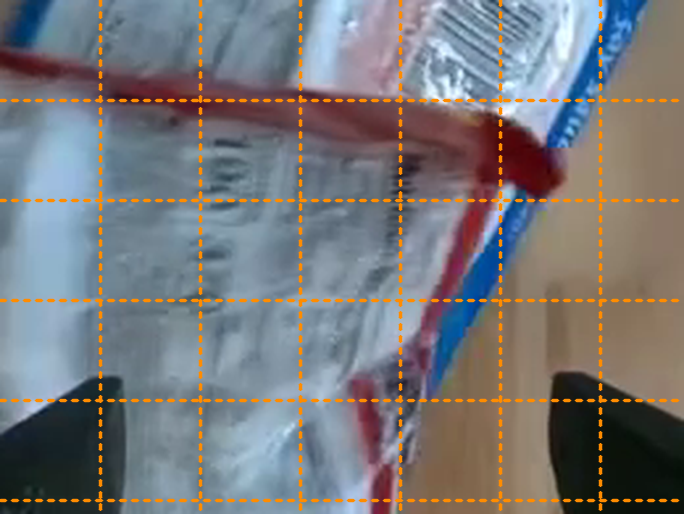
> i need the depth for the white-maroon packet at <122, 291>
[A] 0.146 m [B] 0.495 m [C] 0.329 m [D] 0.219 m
[A] 0.146 m
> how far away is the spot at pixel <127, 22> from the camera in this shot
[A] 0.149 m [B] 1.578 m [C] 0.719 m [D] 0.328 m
[A] 0.149 m
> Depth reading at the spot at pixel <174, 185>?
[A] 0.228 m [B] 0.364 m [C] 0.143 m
[C] 0.143 m
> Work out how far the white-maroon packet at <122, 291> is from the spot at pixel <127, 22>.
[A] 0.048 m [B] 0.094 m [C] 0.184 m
[A] 0.048 m
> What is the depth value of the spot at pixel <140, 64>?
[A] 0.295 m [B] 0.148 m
[B] 0.148 m
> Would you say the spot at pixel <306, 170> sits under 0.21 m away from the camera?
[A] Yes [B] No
[A] Yes
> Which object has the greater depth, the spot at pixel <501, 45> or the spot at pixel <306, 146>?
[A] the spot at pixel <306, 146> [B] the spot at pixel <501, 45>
[B] the spot at pixel <501, 45>
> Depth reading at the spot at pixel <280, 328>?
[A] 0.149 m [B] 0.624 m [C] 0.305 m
[A] 0.149 m
